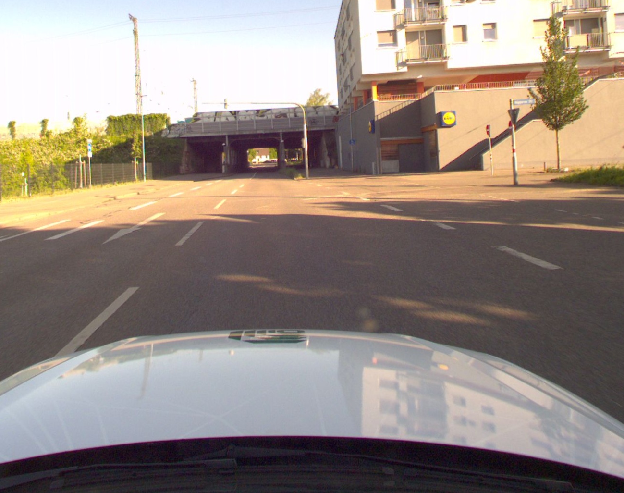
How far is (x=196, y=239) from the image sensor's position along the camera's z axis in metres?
9.14

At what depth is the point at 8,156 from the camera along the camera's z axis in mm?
57094

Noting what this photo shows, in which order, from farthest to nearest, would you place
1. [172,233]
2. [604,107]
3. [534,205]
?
[604,107]
[534,205]
[172,233]

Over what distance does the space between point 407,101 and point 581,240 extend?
96.8 ft

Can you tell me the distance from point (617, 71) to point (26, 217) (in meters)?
43.0

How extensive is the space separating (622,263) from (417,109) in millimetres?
31118

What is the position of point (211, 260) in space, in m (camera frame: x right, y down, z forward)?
(-1.59, 0.21, 7.31)

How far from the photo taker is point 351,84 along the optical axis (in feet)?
139

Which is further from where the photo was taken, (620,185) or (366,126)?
(366,126)

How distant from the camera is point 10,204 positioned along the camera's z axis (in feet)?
65.7

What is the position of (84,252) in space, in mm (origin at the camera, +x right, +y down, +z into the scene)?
(-4166, 132, 8297)

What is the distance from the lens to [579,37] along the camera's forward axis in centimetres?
3318

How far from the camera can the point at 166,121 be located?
2489 inches

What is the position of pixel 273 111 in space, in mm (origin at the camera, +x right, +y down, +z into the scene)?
(-5620, -19000, 64332)

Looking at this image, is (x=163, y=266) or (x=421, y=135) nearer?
(x=163, y=266)

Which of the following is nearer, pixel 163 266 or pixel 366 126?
pixel 163 266

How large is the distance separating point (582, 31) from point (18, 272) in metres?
40.0

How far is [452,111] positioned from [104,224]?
86.6ft

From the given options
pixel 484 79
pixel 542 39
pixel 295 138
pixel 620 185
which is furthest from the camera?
pixel 295 138

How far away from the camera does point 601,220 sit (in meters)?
10.6

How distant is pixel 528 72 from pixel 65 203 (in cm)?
3590

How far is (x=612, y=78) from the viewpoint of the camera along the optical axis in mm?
30864

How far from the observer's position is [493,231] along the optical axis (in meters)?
9.44
